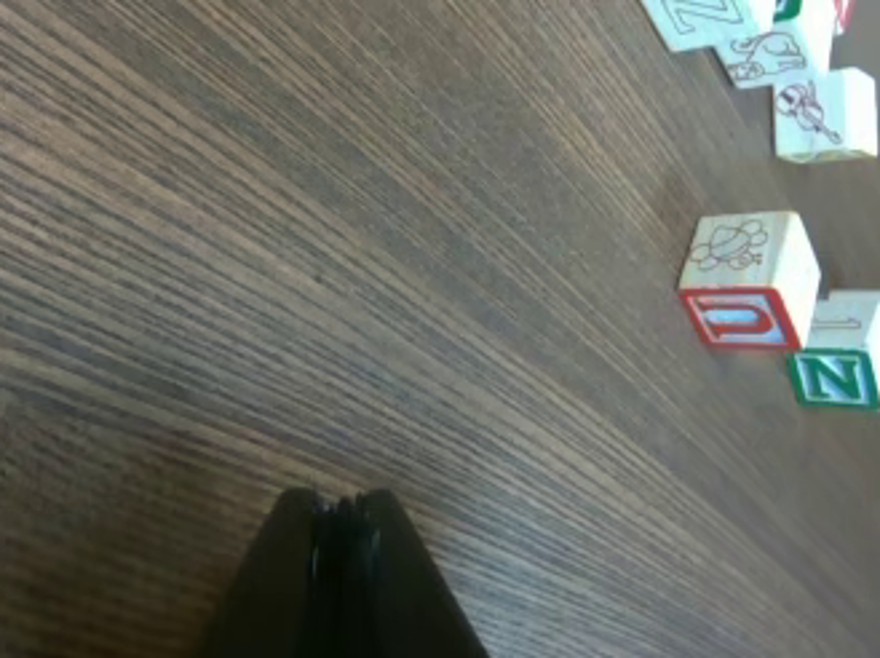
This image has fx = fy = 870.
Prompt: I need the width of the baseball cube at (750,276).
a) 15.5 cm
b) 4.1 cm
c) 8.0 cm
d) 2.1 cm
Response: b

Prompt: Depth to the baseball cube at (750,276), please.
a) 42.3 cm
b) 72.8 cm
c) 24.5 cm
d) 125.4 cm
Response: c

